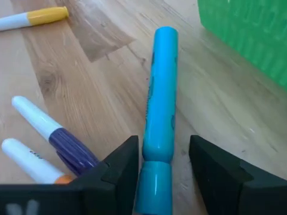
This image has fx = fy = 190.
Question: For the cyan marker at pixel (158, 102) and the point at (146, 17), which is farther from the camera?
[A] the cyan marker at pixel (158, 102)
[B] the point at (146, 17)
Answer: B

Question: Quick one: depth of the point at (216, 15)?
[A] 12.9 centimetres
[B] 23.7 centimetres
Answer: A

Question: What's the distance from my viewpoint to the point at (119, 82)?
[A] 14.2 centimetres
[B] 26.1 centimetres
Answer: A

